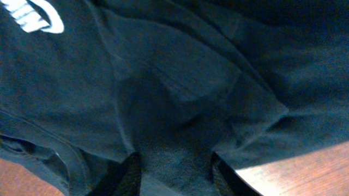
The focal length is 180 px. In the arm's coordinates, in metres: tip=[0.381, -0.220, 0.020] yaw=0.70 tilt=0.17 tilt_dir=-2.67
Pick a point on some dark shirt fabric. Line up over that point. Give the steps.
Dark shirt fabric: pixel (180, 109)
Going straight down, the gripper lands at: (175, 152)
Error right in the picture ~ 0.000 m
Error up in the picture ~ 0.021 m
Picture right, in the arm's axes = (cos(yaw), sin(yaw)) = (cos(0.70), sin(0.70)) = (0.765, 0.644)
Picture up, in the arm's axes = (-sin(yaw), cos(yaw)) = (-0.644, 0.765)
Move = error right * picture right + error up * picture up = 0.000 * (0.765, 0.644) + 0.021 * (-0.644, 0.765) = (-0.014, 0.016) m
New position = tip + move = (0.381, -0.220) + (-0.014, 0.016) = (0.367, -0.204) m
Distance to move = sqrt((-0.014)**2 + 0.016**2) = 0.021 m
Lined up already (within 0.02 m)? 0.021 >= 0.02, so no
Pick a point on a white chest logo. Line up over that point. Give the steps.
White chest logo: pixel (38, 17)
Going straight down, the gripper lands at: (175, 152)
Error right in the picture ~ -0.078 m
Error up in the picture ~ 0.071 m
Picture right, in the arm's axes = (cos(yaw), sin(yaw)) = (cos(0.70), sin(0.70)) = (0.765, 0.644)
Picture up, in the arm's axes = (-sin(yaw), cos(yaw)) = (-0.644, 0.765)
Move = error right * picture right + error up * picture up = -0.078 * (0.765, 0.644) + 0.071 * (-0.644, 0.765) = (-0.105, 0.004) m
New position = tip + move = (0.381, -0.220) + (-0.105, 0.004) = (0.276, -0.216) m
Distance to move = sqrt((-0.105)**2 + 0.004**2) = 0.105 m
Lined up already (within 0.02 m)? 0.105 >= 0.02, so no
